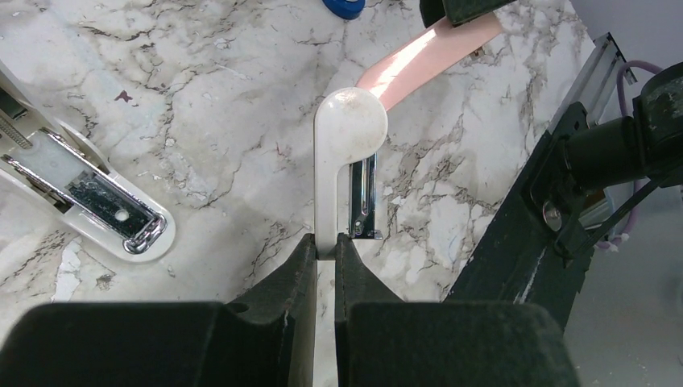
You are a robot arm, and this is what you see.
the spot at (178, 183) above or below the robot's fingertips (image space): above
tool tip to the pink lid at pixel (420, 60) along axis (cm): 3
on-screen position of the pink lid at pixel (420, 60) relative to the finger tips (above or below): above
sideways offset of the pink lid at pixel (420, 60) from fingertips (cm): 3 right
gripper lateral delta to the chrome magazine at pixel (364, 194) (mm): 15 right
